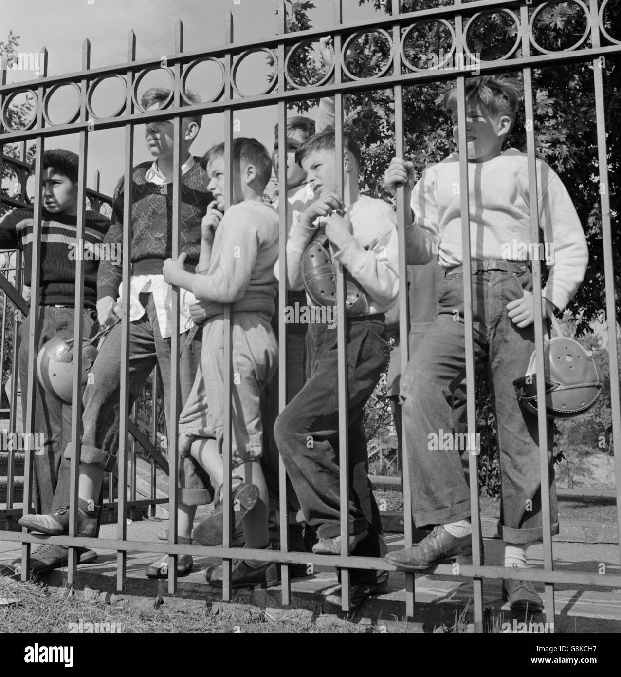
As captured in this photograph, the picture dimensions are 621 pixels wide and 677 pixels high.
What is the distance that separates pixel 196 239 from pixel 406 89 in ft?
18.4

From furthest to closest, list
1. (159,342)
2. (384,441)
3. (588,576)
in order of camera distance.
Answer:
(384,441)
(159,342)
(588,576)

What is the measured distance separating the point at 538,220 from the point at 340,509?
4.11ft

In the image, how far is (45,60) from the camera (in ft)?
11.5

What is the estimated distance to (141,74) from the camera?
3.23 metres

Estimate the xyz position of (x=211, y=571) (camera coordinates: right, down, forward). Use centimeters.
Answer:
(-42, 99, 335)

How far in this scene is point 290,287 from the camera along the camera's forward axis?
314 cm

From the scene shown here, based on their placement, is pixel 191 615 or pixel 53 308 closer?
pixel 191 615

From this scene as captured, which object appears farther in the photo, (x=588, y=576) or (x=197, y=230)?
(x=197, y=230)

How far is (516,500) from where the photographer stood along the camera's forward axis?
2.82 metres

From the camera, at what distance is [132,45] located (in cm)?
329

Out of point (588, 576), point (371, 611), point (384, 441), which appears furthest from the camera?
point (384, 441)

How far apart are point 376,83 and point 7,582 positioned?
256 cm

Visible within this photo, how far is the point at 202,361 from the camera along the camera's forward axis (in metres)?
3.30

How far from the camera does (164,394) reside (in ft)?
13.1

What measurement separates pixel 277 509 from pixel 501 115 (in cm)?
208

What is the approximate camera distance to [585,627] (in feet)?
8.87

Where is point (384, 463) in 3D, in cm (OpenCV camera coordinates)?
(180, 302, 1892)

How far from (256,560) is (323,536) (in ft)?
1.31

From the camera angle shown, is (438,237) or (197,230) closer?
(438,237)

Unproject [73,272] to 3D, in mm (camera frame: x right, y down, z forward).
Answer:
(-1273, -352, 4203)

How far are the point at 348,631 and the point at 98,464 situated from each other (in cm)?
146

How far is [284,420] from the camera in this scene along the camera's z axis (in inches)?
115
